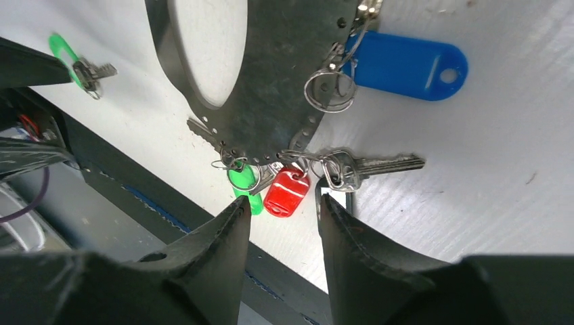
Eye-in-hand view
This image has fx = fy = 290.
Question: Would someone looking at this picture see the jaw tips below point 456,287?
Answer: No.

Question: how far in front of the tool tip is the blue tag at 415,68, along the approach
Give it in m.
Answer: 0.018 m.

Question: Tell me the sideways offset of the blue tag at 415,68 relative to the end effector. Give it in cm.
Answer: 5.0 cm to the right.

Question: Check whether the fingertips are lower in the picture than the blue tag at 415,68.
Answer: Yes.

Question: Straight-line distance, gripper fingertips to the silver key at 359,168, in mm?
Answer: 43 mm.

